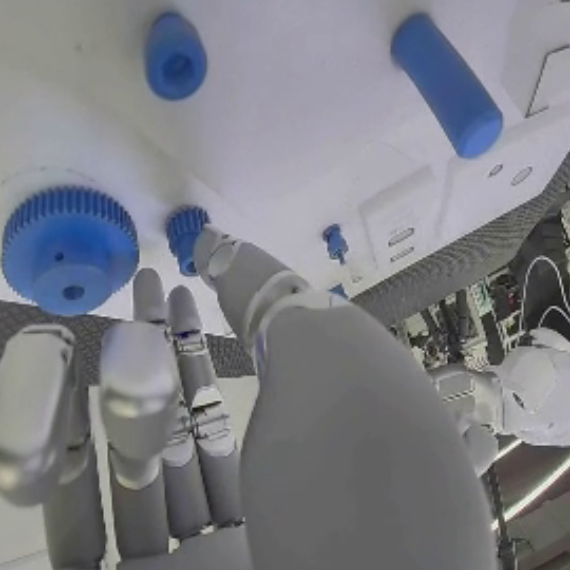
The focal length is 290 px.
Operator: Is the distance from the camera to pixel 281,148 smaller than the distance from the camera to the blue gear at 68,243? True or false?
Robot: False.
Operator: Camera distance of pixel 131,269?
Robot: Looks like 12 cm.
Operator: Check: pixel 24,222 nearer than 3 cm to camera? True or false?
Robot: False.
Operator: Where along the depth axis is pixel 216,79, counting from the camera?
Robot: Roughly 8 cm from the viewpoint.
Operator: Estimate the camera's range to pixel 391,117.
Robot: 11 cm from the camera.
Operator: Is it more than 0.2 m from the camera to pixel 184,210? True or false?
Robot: False.
